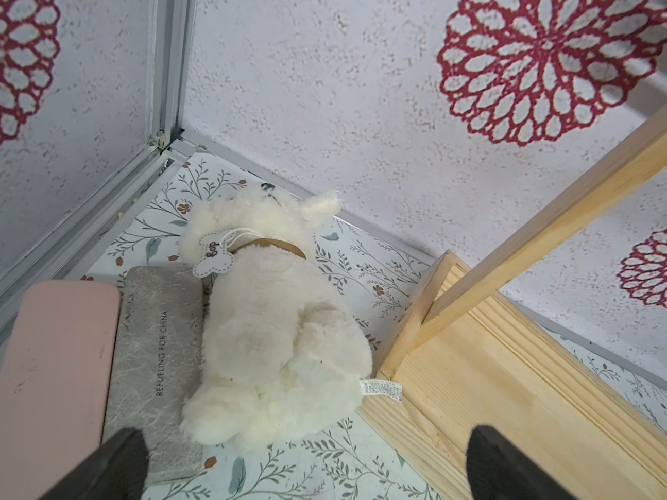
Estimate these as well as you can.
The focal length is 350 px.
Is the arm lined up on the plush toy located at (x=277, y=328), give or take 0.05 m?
no
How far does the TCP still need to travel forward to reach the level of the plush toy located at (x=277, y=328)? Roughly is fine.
5 in
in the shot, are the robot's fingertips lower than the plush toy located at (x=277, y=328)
yes
